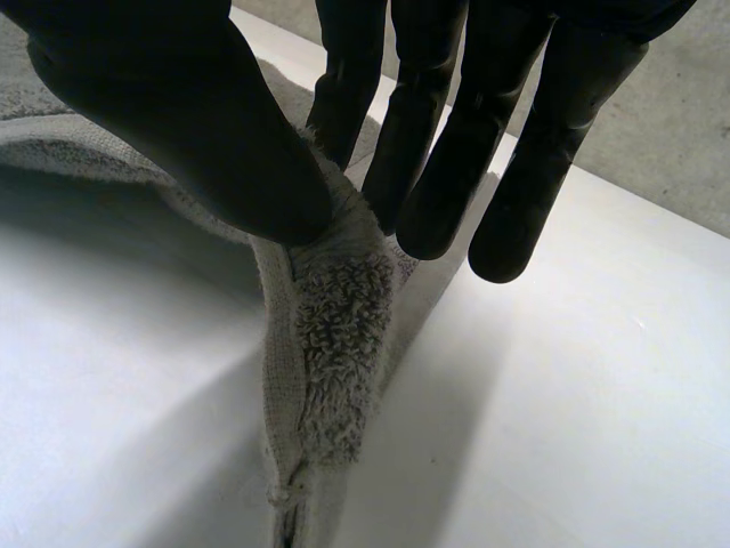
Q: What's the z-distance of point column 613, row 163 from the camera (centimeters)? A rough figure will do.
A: 58 cm
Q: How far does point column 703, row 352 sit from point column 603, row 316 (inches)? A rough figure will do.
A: 3 in
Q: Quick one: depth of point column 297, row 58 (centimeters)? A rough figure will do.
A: 62 cm
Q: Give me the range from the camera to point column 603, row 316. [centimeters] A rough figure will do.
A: 33 cm
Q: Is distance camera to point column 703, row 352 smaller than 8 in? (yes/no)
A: no
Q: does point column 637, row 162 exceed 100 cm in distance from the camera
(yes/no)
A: no
